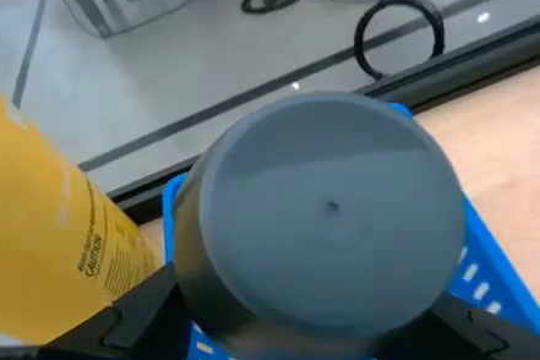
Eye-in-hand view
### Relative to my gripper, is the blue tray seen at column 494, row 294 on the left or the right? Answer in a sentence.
To grasp the blue tray seen at column 494, row 294, the jaws have to slide right.

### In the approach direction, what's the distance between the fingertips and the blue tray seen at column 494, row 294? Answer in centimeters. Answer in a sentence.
The approach depth from the fingertips to the blue tray seen at column 494, row 294 is about 1.6 cm.

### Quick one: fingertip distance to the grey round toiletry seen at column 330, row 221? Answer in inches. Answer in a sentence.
From the end effector fingertips to the grey round toiletry seen at column 330, row 221 it is 1.9 in.

